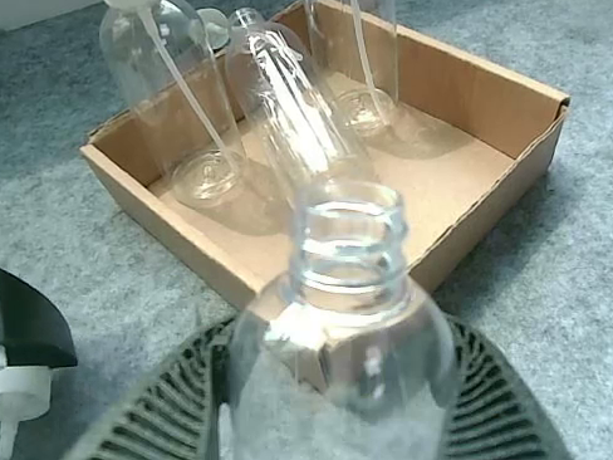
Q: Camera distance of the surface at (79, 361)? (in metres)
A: Estimated at 0.239 metres.
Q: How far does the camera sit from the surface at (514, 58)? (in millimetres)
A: It's about 328 millimetres away.
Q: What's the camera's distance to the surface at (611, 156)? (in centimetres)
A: Looks like 27.1 centimetres.
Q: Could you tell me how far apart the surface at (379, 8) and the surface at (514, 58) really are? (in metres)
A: Somewhere around 0.117 metres.
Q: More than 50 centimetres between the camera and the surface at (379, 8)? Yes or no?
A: No
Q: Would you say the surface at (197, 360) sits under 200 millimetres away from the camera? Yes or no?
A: Yes
